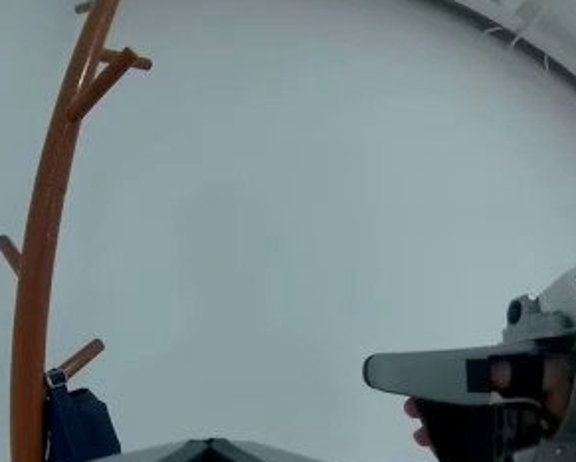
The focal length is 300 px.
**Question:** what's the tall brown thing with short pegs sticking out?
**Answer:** a wooden coat rack

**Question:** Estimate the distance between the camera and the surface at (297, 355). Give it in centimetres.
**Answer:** 77.7cm

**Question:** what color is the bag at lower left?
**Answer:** It's dark navy blue.

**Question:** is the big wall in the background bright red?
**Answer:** No, the wall is a plain pale grey-white.

